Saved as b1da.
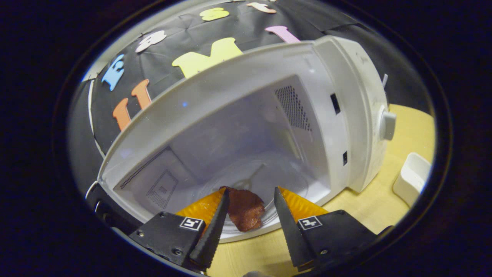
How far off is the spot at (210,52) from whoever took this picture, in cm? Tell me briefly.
Roughly 44.0 centimetres.
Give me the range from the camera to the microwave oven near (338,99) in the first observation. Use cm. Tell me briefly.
Around 8.7 centimetres.
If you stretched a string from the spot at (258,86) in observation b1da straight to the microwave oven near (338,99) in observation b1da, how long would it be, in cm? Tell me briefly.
Just about 8.3 centimetres.
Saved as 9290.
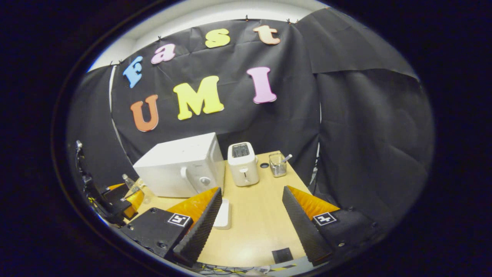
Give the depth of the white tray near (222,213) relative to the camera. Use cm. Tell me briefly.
Around 39.1 centimetres.
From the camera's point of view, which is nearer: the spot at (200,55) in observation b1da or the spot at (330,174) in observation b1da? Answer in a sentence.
The nearer one is the spot at (330,174) in observation b1da.
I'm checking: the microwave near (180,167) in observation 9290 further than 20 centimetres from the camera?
yep
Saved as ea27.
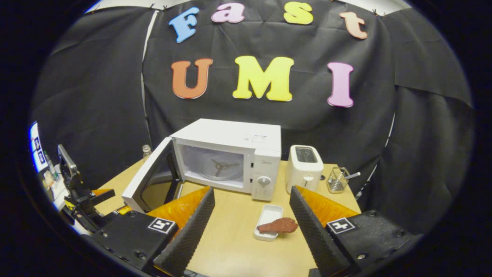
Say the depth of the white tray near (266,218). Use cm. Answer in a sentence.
It's roughly 44.7 centimetres from the lens.
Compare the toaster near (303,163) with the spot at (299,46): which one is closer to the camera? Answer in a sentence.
It looks like the toaster near (303,163) is nearer.
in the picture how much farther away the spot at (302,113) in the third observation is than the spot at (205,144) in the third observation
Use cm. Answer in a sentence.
It's 32.7 centimetres farther away.
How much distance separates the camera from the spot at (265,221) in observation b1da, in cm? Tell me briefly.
About 15.3 centimetres.
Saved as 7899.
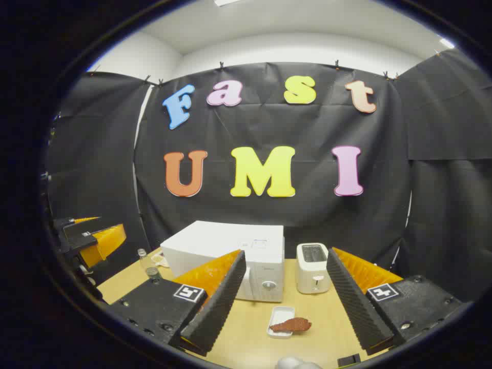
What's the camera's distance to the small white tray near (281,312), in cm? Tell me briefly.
36.8 centimetres from the camera.
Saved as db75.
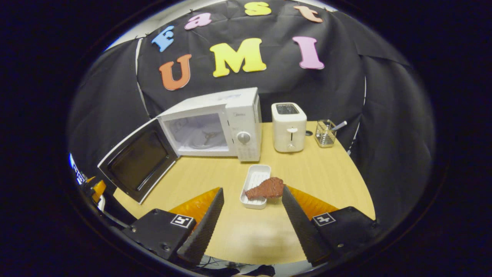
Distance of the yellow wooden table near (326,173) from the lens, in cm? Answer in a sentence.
I'd say 35.3 centimetres.
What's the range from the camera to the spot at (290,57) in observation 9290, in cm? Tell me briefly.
Roughly 69.0 centimetres.
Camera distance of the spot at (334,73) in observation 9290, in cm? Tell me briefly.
Somewhere near 52.8 centimetres.
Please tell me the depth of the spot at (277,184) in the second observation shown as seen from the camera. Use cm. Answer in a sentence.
The camera is 54.3 centimetres from the spot at (277,184) in the second observation shown.
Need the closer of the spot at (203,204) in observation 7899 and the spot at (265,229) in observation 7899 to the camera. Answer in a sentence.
I'd say the spot at (265,229) in observation 7899.
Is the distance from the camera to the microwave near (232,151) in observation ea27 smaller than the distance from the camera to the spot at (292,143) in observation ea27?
yep
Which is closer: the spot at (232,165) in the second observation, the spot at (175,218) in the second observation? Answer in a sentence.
The spot at (175,218) in the second observation sits closer.
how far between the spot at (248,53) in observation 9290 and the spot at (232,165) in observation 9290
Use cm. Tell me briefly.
Just about 89.1 centimetres.
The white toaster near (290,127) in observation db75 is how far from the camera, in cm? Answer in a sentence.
That's 41.7 centimetres.
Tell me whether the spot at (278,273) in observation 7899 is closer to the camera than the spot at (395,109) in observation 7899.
yep
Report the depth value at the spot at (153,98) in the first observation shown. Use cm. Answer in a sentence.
I'd say 38.7 centimetres.
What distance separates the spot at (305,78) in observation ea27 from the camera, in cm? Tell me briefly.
Close to 76.1 centimetres.
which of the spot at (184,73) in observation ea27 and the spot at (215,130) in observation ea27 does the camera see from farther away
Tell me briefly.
Farther: the spot at (184,73) in observation ea27
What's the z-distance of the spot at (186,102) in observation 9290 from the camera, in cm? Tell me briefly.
Around 78.5 centimetres.
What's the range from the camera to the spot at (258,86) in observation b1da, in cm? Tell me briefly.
7.2 centimetres or so.
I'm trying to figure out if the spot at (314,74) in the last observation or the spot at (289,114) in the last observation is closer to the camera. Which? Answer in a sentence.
The spot at (289,114) in the last observation sits closer.
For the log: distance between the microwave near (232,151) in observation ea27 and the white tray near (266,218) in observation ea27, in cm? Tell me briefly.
approx 29.7 centimetres
